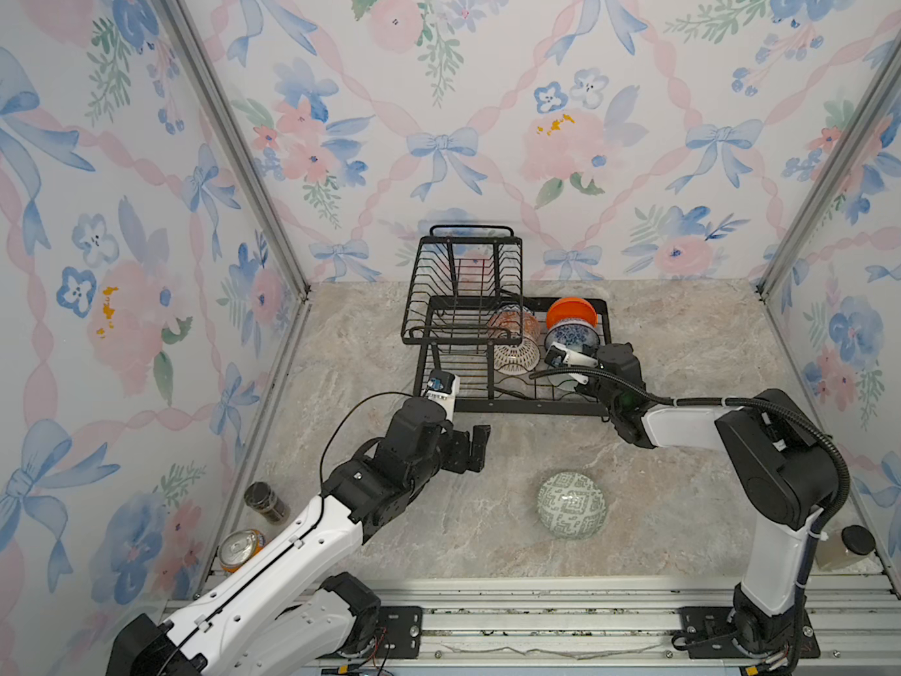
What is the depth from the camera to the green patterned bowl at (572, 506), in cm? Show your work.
Actual size ≈ 11.6 cm
Opposite edges: (548, 529), (595, 482)
Size in pixels = √((595 - 548)² + (529 - 482)²) = 66 px
Focal length ≈ 490 px
Distance from the camera = focal length · actual size / size in pixels = 490 · 11.6 / 66 = 86.1 cm
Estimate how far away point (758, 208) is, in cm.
109.6
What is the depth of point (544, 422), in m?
0.99
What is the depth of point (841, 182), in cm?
100.2
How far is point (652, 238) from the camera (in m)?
1.16
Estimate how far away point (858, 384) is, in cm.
95.1
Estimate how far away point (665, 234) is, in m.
1.16
